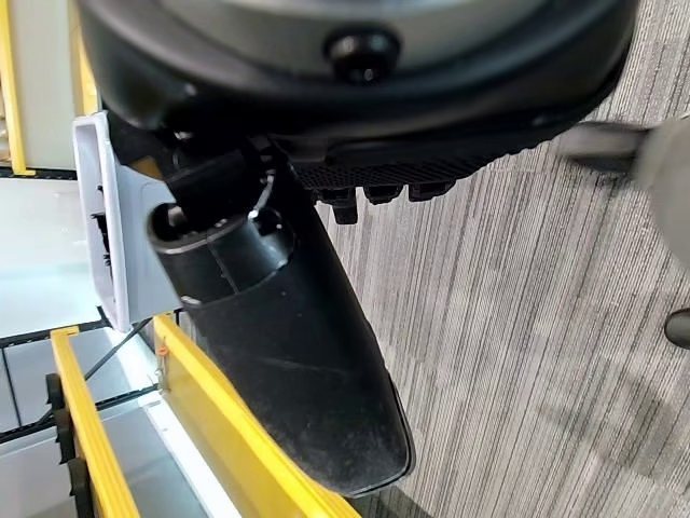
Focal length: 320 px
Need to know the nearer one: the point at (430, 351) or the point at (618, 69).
The point at (618, 69)
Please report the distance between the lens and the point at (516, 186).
About 58.6 cm
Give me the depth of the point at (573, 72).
About 5.3 cm
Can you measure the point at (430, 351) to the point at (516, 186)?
About 39.9 cm
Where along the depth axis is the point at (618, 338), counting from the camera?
About 52.2 cm
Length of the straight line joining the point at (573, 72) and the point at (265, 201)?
About 5.8 cm
